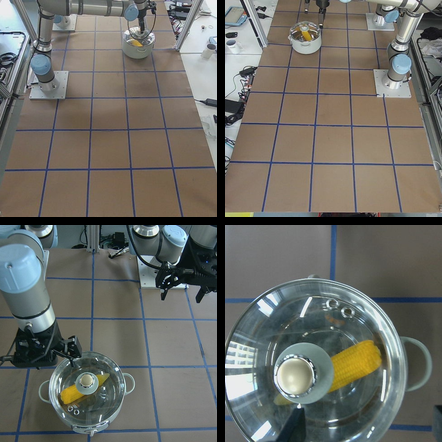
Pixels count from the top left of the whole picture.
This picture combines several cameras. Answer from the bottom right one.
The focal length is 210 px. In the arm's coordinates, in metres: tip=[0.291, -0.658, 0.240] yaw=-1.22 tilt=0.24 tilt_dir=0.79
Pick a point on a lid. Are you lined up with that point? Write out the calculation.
Lid: pixel (355, 338)
Spot straight below the gripper: (371, 382)
Error right in the image ≈ -0.025 m
Error up in the image ≈ 0.073 m
Image right, in the arm's axes = (cos(yaw), sin(yaw)) = (cos(-1.22), sin(-1.22)) = (0.344, -0.939)
Image up, in the arm's axes = (-sin(yaw), cos(yaw)) = (0.939, 0.344)
Move = error right * image right + error up * image up = -0.025 * (0.344, -0.939) + 0.073 * (0.939, 0.344) = (0.060, 0.049) m
New position = tip + move = (0.291, -0.658) + (0.060, 0.049) = (0.351, -0.609) m
Length of the move = sqrt(0.060^2 + 0.049^2) = 0.077 m
Lined up (within 0.02 m)? 0.077 >= 0.02, so no
